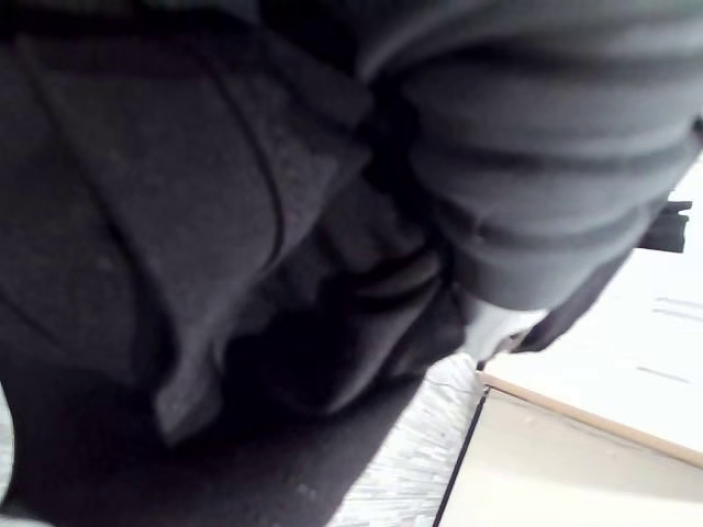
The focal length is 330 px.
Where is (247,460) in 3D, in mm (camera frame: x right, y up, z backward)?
(-21, -34, -60)

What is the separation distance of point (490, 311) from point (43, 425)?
8.7cm

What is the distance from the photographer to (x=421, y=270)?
0.226 ft

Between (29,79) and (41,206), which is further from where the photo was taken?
(29,79)

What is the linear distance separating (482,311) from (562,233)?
23 millimetres

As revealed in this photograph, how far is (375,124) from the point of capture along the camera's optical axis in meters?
0.06

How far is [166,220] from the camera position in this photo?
0.173 ft

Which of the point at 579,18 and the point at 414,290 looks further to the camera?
the point at 414,290

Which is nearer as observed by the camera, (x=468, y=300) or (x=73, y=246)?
(x=73, y=246)

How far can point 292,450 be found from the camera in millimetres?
63

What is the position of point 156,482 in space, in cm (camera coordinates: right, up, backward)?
(-3.5, -3.6, -5.7)

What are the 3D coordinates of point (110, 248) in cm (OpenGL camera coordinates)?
(-3.8, 0.4, -5.1)

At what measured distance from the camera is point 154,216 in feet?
0.17

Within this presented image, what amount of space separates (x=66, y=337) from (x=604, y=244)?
3.68 inches

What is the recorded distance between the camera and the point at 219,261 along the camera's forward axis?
2.20 inches

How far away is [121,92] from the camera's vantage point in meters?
0.05

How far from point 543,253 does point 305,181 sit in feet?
0.15

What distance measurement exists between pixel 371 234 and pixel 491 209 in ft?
0.07

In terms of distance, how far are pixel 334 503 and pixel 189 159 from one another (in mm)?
69

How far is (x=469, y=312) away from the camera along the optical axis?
0.251 ft

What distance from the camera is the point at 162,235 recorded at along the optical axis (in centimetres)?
5.2
